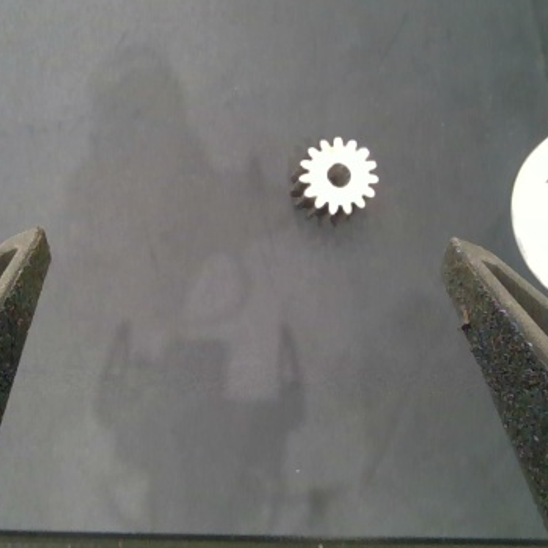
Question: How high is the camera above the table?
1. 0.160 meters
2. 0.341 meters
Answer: 2. 0.341 meters

